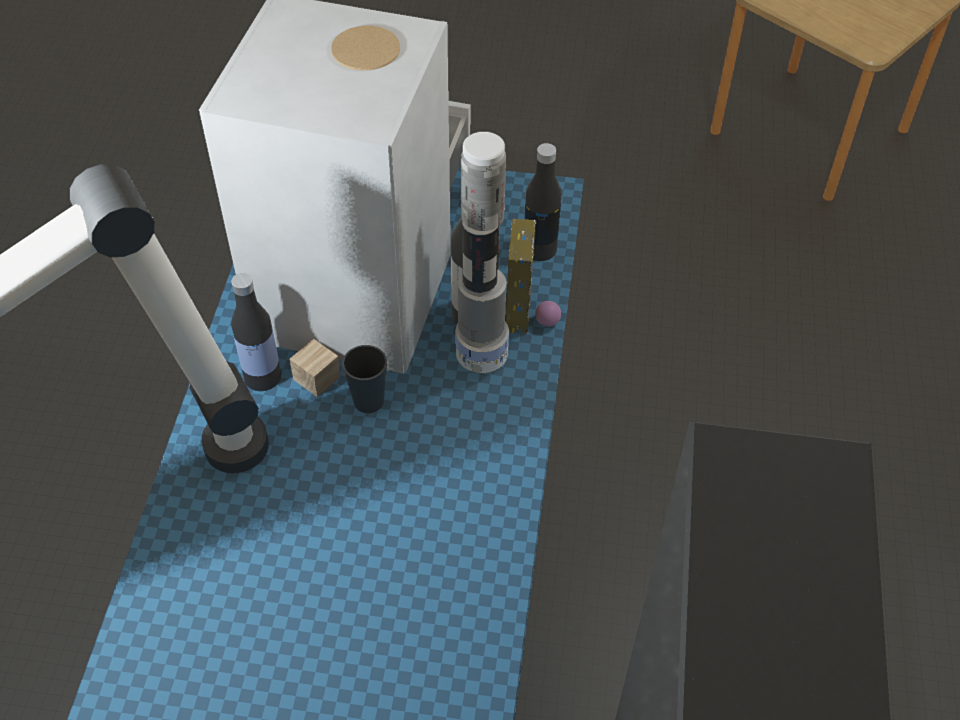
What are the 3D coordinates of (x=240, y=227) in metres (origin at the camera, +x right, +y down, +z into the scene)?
(-0.352, -0.195, 1.783)

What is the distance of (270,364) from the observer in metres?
1.898

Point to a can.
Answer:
(482, 312)

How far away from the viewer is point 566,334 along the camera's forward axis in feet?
9.777

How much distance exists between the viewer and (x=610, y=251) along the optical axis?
3154mm

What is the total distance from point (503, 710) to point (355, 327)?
0.632m

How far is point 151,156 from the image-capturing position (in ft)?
11.028

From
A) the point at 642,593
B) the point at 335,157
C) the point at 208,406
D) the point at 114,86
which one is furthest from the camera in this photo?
the point at 114,86

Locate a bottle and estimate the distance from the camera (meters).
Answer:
(544, 204), 2.009 meters

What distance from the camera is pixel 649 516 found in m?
2.662

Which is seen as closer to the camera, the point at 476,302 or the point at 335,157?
the point at 335,157

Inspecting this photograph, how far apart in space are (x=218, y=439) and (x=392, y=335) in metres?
0.309

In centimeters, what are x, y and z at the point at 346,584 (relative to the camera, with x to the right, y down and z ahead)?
(-19.0, 31.9, 172.7)

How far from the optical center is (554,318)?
1998 mm

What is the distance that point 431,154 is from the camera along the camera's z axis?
5.969ft

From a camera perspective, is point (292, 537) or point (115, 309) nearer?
point (292, 537)

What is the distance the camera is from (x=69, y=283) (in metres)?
3.069

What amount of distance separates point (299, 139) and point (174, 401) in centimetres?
137.7

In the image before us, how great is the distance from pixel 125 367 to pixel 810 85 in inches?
83.06
